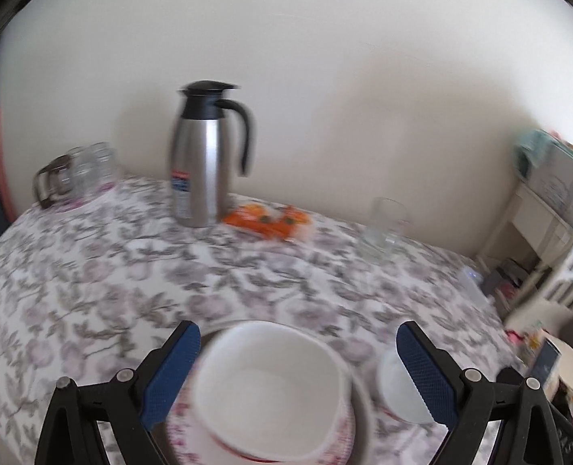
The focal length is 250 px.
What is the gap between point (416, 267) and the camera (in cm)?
49.7

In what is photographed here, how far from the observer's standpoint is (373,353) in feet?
1.040

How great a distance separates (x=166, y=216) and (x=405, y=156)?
0.553 meters

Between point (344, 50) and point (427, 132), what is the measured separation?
26.2cm

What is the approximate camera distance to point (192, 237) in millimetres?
447

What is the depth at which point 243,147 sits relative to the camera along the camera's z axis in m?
0.389

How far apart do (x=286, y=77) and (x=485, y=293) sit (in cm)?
65.1

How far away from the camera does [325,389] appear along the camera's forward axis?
169 millimetres

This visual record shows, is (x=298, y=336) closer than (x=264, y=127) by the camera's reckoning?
Yes

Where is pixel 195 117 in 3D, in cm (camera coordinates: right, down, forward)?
(-15.3, -19.6, 36.5)

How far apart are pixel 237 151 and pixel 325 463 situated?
0.597 m

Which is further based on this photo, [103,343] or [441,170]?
[441,170]

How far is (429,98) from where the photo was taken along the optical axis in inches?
16.86

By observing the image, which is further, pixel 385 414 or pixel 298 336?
pixel 385 414

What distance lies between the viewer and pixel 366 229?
47.8 cm

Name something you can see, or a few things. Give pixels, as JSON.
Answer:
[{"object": "stacked bowl", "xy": [272, 388]}]

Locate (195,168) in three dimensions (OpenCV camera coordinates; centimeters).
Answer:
(-15.9, -11.5, 40.7)

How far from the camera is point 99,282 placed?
0.318 metres
